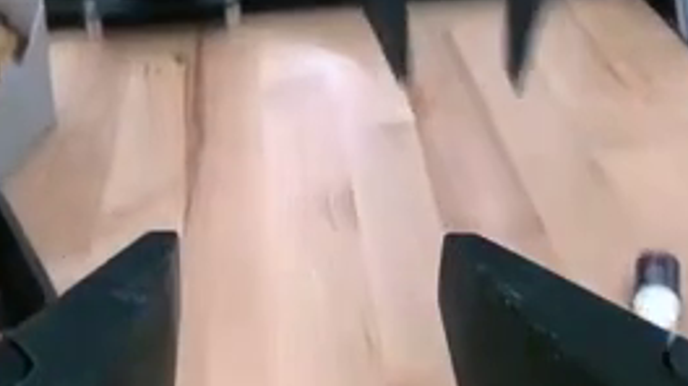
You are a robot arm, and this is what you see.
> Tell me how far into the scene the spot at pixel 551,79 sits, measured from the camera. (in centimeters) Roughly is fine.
The camera is 57 cm from the spot at pixel 551,79.
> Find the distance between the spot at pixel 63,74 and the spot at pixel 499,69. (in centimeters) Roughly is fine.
About 30 cm.
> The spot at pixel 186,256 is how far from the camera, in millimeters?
It's about 431 mm away.
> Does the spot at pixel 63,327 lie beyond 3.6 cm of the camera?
Yes.
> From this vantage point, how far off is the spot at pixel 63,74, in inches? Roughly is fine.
I'd say 23 in.
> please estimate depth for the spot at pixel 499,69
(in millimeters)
I'd estimate 580 mm.
